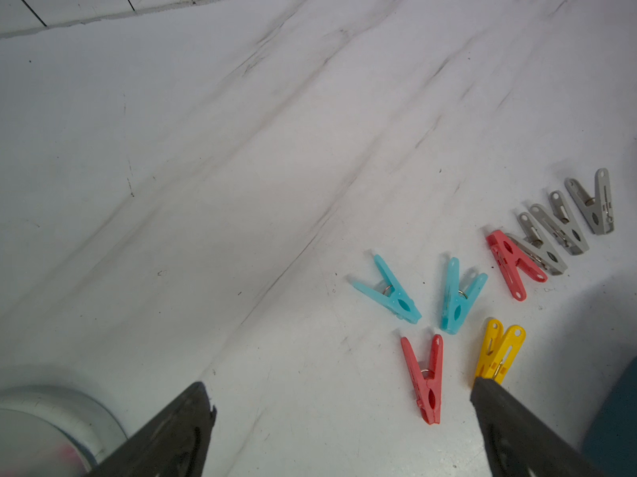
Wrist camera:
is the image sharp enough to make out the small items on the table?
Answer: Yes, the small items are in reasonably clear focus, though the lighting is a bit dim toward the right side.
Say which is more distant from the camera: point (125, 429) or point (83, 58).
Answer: point (83, 58)
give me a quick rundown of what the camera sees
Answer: A white marble-look surface with grey veins has a handful of plastic clothespins in red, light blue, yellow and grey on its right side. Two dark gripper fingers reach in from the bottom edge. A round clear container is partly visible at lower left, and a dark teal object is cut off at lower right.
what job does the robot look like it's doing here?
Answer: It looks like it's picking up or sorting clothespins, possibly by colour.
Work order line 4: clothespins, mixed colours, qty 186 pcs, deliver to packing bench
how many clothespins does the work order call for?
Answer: The work order calls for 186 pcs.
